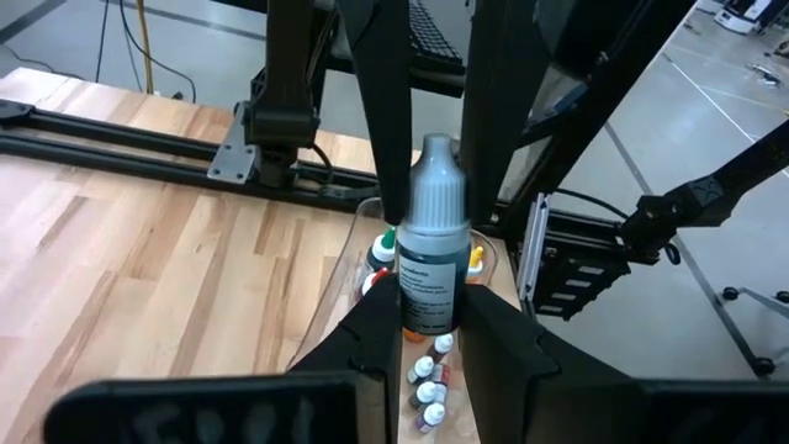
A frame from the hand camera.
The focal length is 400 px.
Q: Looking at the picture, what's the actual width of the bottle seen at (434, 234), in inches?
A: Just about 0.6in.
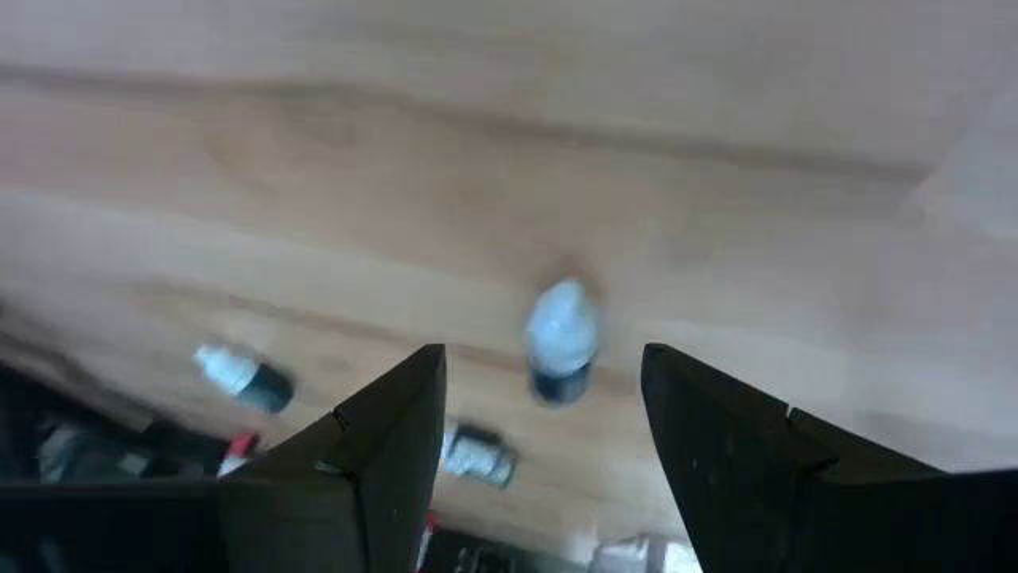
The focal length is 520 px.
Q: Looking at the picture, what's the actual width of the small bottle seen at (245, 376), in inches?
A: Just about 0.8in.
